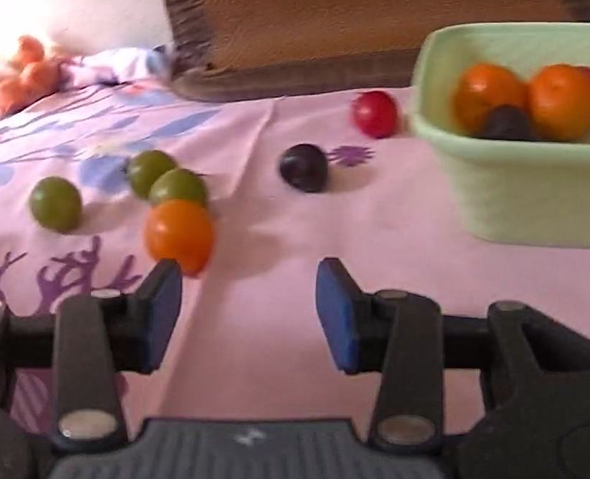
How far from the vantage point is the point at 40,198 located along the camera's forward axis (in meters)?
0.248

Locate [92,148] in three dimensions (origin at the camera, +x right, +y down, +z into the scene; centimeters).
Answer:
(-13.5, -5.8, 33.8)

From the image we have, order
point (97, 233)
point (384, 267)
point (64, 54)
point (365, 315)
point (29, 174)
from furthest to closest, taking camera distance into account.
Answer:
point (64, 54) > point (29, 174) > point (97, 233) > point (384, 267) > point (365, 315)

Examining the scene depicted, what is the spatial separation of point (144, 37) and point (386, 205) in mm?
347

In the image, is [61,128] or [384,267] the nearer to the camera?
[384,267]

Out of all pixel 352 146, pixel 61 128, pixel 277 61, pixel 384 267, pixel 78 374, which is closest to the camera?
pixel 78 374

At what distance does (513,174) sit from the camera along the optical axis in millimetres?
175

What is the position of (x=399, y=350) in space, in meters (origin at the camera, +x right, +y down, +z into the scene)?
(0.016, 0.017, 0.081)

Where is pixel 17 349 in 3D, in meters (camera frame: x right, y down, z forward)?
(-0.046, 0.020, 0.081)

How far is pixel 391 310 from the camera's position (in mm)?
98

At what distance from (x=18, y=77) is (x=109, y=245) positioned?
1.049ft

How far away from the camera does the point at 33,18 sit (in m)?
0.475

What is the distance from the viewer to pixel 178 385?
0.173m

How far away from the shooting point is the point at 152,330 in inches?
3.78

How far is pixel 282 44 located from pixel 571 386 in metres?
0.414

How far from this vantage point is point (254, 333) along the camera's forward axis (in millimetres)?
190

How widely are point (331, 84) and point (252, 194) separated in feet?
0.505

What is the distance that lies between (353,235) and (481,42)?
0.157 meters

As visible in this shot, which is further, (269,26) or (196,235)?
(269,26)

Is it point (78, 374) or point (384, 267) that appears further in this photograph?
point (384, 267)

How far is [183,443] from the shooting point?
0.191 ft

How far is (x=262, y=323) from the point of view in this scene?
194mm

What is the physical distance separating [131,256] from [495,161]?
0.157m
